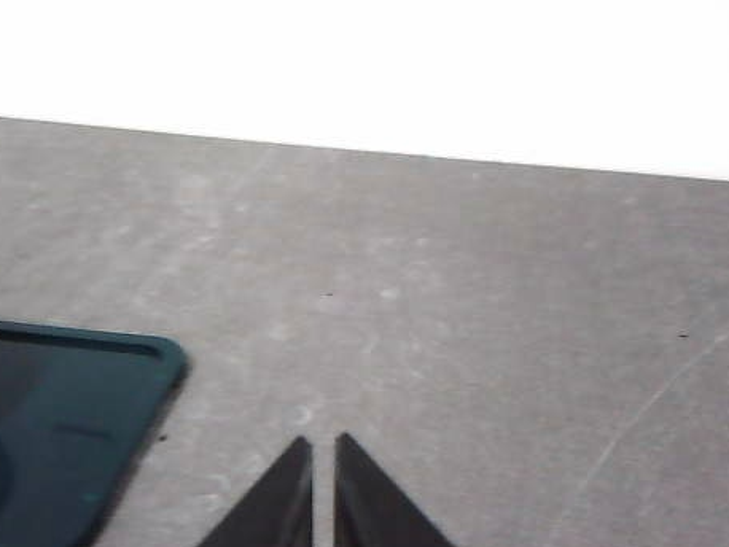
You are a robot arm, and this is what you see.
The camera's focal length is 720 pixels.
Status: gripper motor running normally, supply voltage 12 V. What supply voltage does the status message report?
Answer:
The status message reports a supply voltage of 12 V.
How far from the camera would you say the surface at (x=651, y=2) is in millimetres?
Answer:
646
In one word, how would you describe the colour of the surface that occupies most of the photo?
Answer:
Grey
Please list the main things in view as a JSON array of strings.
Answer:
["dark teal tray-like object", "gripper fingers", "grey surface"]
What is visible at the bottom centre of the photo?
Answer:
Two dark gripper fingers
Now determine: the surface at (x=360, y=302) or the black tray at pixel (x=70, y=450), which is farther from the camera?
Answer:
surface at (x=360, y=302)
